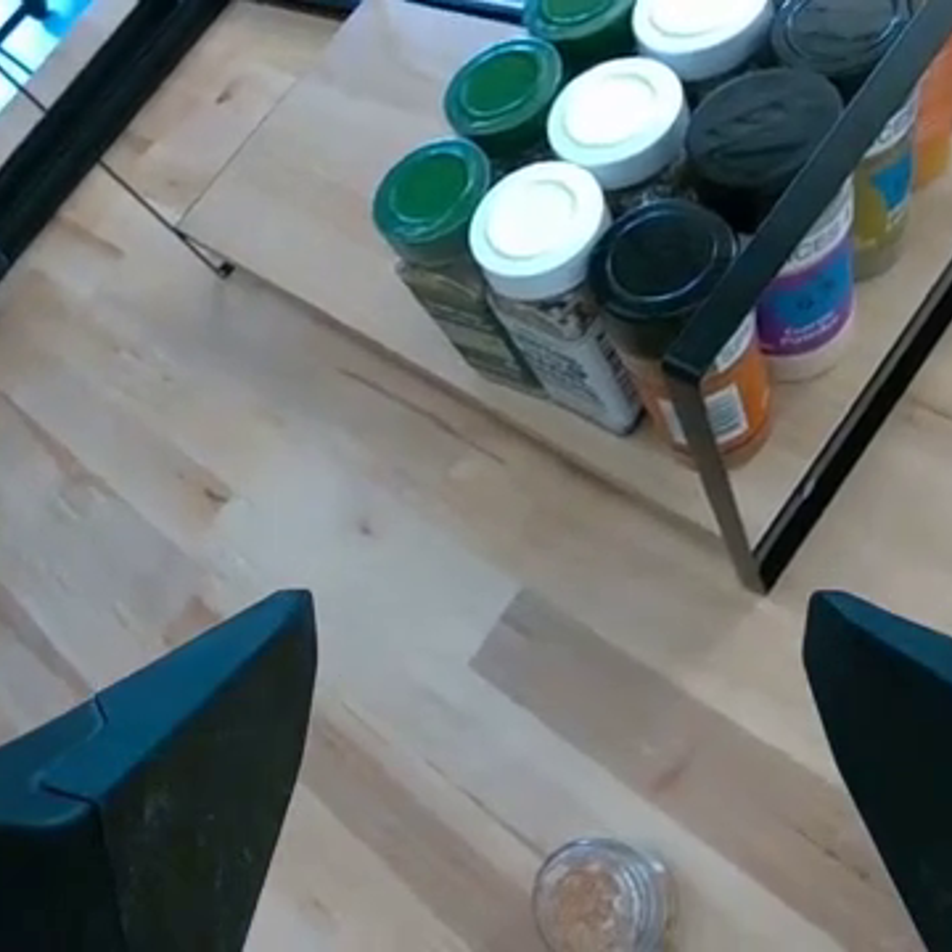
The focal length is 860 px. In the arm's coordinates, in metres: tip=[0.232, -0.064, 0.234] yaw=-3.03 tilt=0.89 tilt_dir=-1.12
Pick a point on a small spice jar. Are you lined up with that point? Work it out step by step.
Small spice jar: at (617, 115)
Where the gripper would land if lowered vertically: (775, 809)
Error right in the picture ≈ -0.004 m
Error up in the picture ≈ 0.196 m
Picture right, in the arm's axes = (cos(yaw), sin(yaw)) = (cos(-3.03), sin(-3.03)) = (-0.994, -0.111)
Picture up, in the arm's axes = (-sin(yaw), cos(yaw)) = (0.111, -0.994)
Move = error right × picture right + error up × picture up = -0.004 × (-0.994, -0.111) + 0.196 × (0.111, -0.994) = (0.026, -0.194) m
New position = tip + move = (0.232, -0.064) + (0.026, -0.194) = (0.258, -0.258) m
Length of the move = √(0.026² + (-0.194)²) = 0.196 m
Lined up (within 0.02 m)? 0.196 ≥ 0.02, so no
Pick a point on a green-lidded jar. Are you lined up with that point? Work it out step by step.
Green-lidded jar: at (501, 93)
Where the gripper would land if lowered vertically: (775, 809)
Error right in the picture ≈ -0.044 m
Error up in the picture ≈ 0.223 m
Picture right, in the arm's axes = (cos(yaw), sin(yaw)) = (cos(-3.03), sin(-3.03)) = (-0.994, -0.111)
Picture up, in the arm's axes = (-sin(yaw), cos(yaw)) = (0.111, -0.994)
Move = error right × picture right + error up × picture up = -0.044 × (-0.994, -0.111) + 0.223 × (0.111, -0.994) = (0.068, -0.217) m
New position = tip + move = (0.232, -0.064) + (0.068, -0.217) = (0.300, -0.281) m
Length of the move = √(0.068² + (-0.217)²) = 0.227 m
Lined up (within 0.02 m)? 0.227 ≥ 0.02, so no
